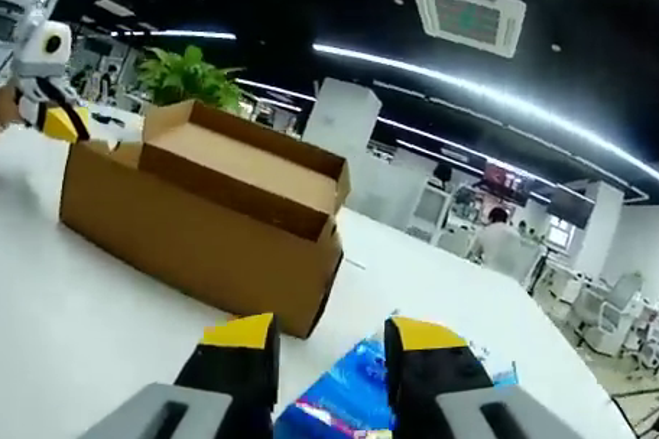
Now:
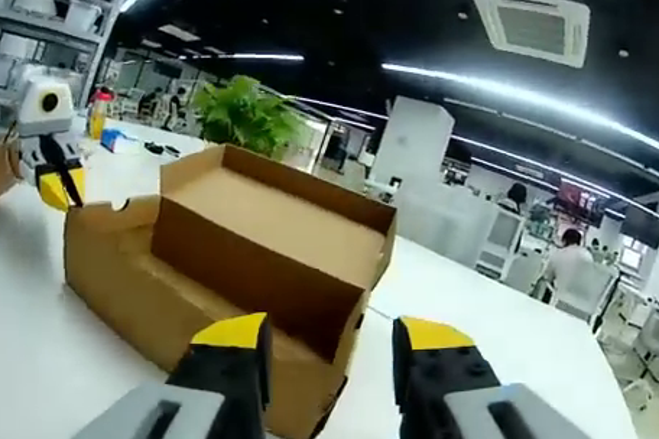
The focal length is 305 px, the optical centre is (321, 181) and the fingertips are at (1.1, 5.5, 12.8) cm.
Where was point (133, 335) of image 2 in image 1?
[132, 255]
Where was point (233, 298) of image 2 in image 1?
[222, 220]
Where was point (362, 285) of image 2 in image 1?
[326, 211]
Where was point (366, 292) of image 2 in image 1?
[331, 216]
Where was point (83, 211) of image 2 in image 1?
[87, 144]
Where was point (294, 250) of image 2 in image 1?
[266, 185]
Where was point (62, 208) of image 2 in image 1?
[70, 140]
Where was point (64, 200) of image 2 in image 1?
[73, 131]
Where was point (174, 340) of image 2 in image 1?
[174, 253]
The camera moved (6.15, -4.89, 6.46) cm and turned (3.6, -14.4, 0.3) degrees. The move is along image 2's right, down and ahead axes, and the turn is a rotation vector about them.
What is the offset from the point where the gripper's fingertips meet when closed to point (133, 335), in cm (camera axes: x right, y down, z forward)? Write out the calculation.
Match in image 1: (132, 255)
Lens distortion: too large to triangulate
Estimated depth ≈ 20.2 cm
Right of the camera ≈ -16.3 cm
Down from the camera ≈ 13.4 cm
Offset = (right, down, depth) − fingertips = (-16.3, 13.4, 20.2) − (1.1, 5.5, 12.8) = (-17.4, 7.9, 7.4) cm
Between the fingers? no
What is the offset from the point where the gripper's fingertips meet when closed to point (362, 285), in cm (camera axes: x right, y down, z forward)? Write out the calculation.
Match in image 1: (326, 211)
Lens distortion: too large to triangulate
Estimated depth ≈ 31.4 cm
Right of the camera ≈ 4.4 cm
Down from the camera ≈ 11.2 cm
Offset = (right, down, depth) − fingertips = (4.4, 11.2, 31.4) − (1.1, 5.5, 12.8) = (3.3, 5.7, 18.6) cm
Between the fingers? no
